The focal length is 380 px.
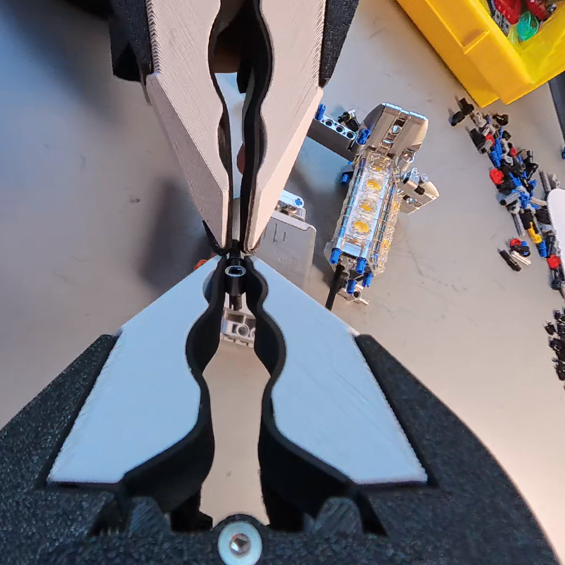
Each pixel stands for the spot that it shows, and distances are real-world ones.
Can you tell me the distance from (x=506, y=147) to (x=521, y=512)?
42.5cm

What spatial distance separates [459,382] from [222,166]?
256 millimetres

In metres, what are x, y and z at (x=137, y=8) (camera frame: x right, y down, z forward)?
(-0.047, -0.086, 0.120)

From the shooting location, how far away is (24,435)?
0.06 metres

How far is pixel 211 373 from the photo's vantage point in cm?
20.8

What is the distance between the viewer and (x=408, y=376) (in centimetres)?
8.8

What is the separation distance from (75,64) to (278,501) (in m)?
0.28

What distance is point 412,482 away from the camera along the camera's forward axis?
0.07 meters

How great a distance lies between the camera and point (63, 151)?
0.651 ft

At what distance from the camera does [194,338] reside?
0.09 m

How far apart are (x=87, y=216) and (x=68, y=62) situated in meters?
0.10

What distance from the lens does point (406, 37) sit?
389 millimetres

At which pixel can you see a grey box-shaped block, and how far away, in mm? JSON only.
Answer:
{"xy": [292, 246], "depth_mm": 220}

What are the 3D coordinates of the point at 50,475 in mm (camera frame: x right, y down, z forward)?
(-40, 33, 58)

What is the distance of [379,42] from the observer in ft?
1.20
